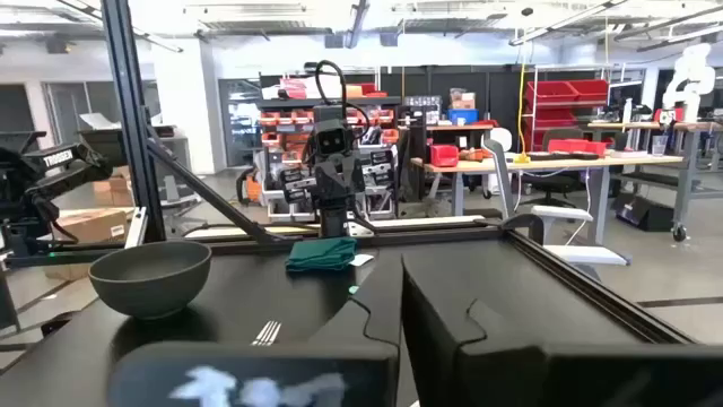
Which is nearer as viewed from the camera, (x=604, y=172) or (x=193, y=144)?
(x=604, y=172)

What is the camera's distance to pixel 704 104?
2962mm

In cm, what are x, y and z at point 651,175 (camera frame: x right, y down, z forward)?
(260.5, -25.6, 323.4)

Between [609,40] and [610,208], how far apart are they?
8.196 feet

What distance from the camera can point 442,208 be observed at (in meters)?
3.38

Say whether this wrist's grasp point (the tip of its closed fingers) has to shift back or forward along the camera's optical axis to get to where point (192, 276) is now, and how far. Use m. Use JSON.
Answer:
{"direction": "forward", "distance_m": 0.366}

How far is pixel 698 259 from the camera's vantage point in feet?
8.32

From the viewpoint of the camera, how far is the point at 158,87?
183.02 inches

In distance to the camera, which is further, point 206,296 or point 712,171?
point 712,171

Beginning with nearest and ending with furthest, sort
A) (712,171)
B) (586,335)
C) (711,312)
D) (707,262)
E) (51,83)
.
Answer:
(586,335), (711,312), (707,262), (712,171), (51,83)

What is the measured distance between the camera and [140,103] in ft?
2.13

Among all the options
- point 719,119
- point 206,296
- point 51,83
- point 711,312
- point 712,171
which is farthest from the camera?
point 51,83

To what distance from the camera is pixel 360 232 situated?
783 mm

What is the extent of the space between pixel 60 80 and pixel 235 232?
514.8 centimetres

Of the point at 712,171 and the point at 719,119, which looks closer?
the point at 719,119

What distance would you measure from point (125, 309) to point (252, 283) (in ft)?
0.60

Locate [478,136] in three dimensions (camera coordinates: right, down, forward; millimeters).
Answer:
(1301, -766, 4079)

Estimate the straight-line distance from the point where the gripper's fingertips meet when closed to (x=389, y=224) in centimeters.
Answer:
73.1

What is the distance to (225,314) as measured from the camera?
499mm

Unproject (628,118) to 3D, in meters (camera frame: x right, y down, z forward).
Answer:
(2.518, -0.815, 3.393)

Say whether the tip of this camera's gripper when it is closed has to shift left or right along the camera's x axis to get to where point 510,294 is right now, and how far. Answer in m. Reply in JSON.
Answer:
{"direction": "right", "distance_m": 0.203}

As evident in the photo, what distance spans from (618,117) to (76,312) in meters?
4.49

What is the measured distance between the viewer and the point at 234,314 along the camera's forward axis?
0.50 meters

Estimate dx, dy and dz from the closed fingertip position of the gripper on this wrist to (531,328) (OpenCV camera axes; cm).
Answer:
(19.4, 13.3, 32.9)

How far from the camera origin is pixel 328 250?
2.112 feet

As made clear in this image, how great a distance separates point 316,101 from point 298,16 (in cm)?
296.8

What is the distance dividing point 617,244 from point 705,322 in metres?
1.15
